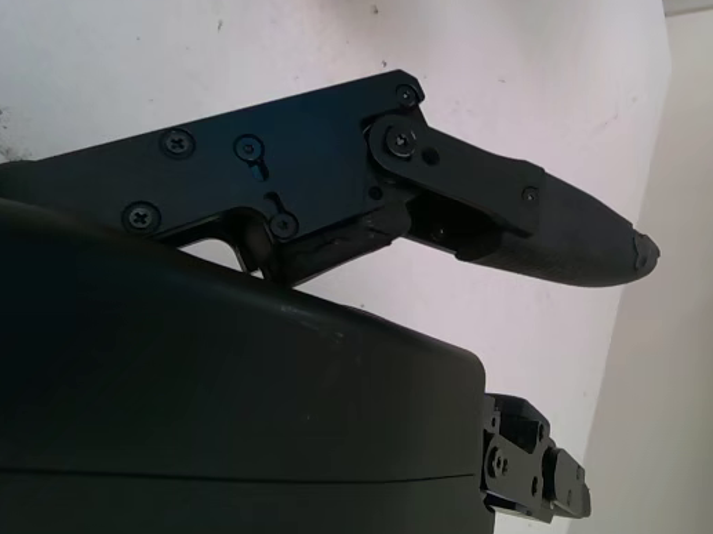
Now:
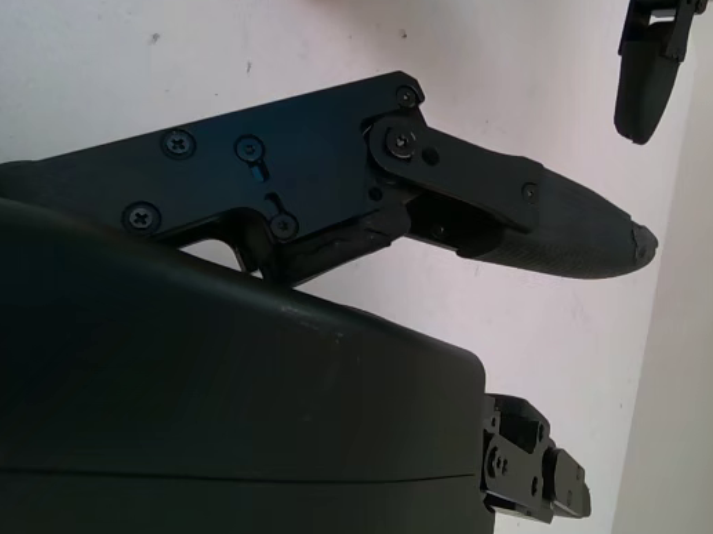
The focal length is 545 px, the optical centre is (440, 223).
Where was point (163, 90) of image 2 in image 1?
[135, 40]
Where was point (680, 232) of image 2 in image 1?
[651, 227]
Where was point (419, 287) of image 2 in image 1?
[386, 255]
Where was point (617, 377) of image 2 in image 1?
[583, 361]
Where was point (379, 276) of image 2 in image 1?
hidden
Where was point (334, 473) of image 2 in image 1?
on the gripper
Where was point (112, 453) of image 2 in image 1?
on the gripper
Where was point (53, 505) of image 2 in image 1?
on the gripper
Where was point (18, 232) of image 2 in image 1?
on the gripper
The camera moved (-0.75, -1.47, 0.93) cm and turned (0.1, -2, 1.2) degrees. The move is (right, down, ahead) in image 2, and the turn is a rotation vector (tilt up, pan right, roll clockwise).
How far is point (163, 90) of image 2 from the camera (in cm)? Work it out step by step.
Same point in image 1: (135, 40)
Lens distortion: small
Without the rotation = (135, 40) rotated by (-0.1, 2, -1.2) degrees = (156, 51)
Shift in y = 51 − 90 = -39 px
Pixels from centre = 51 − 223 = -172 px
Depth = (focal length × move down − pixels from centre × move ahead) ÷ shift = (545 × (-1.47) − (-172) × 0.93) ÷ (-39) = (-801.15 − (-159.96)) ÷ (-39) = -641.19 ÷ (-39) = 16.4 cm
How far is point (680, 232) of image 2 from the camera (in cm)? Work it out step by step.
Same point in image 1: (651, 227)
Lens distortion: small
Without the rotation = (651, 227) rotated by (-0.1, 2, -1.2) degrees = (673, 223)
Shift in y = 223 − 232 = -9 px, too small to triangulate
Depth ≈ 84.0 cm
